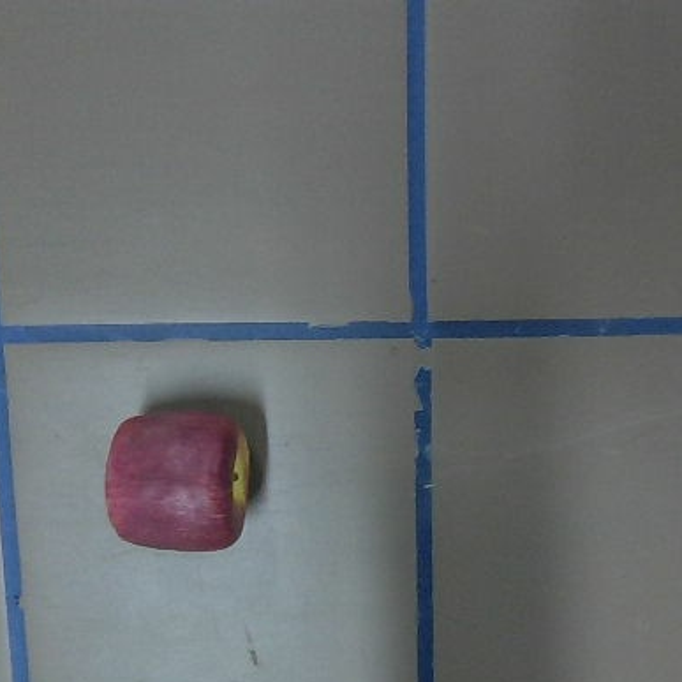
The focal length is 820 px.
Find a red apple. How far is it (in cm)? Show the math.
Pixel: (175, 462)
Opposite edges: (106, 481), (247, 481)
Size in pixels = 247 - 106 = 141 px
Actual size: about 7.1 cm
Distance from the camera = focal length * actual size / size in pixels = 820 * 7.1 / 141 = 41.3 cm
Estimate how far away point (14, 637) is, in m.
0.479
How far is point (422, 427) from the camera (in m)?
0.468
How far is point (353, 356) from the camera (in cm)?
46.1
